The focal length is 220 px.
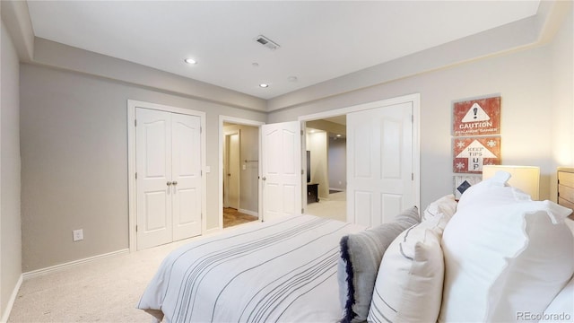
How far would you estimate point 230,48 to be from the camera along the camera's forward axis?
2582 mm

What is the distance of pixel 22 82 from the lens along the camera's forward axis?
2.35 meters

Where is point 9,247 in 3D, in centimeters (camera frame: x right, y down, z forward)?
(-231, 71, 184)

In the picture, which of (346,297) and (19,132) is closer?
(346,297)

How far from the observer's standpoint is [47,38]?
2369mm

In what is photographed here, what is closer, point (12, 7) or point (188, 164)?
point (12, 7)

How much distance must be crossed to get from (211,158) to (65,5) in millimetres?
2431

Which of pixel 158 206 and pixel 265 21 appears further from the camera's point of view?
pixel 158 206

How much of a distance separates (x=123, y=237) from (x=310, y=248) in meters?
2.79

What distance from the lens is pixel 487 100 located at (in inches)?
90.7

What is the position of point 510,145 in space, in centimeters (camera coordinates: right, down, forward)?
(223, -16, 221)

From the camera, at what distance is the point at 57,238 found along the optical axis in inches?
99.7

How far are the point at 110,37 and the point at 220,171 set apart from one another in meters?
2.33

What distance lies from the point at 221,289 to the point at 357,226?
1.40m

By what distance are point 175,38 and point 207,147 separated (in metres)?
1.83

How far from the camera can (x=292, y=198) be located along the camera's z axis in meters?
4.10

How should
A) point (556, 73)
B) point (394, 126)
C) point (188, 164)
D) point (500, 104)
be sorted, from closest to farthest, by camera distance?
1. point (556, 73)
2. point (500, 104)
3. point (394, 126)
4. point (188, 164)

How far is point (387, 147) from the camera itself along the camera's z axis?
302 centimetres

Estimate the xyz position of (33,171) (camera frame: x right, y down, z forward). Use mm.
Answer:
(-2747, 112, 2396)

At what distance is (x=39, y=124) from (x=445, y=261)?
374 cm

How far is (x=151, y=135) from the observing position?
3217mm

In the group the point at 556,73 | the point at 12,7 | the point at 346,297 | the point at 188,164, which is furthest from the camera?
the point at 188,164

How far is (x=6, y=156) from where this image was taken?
1794mm
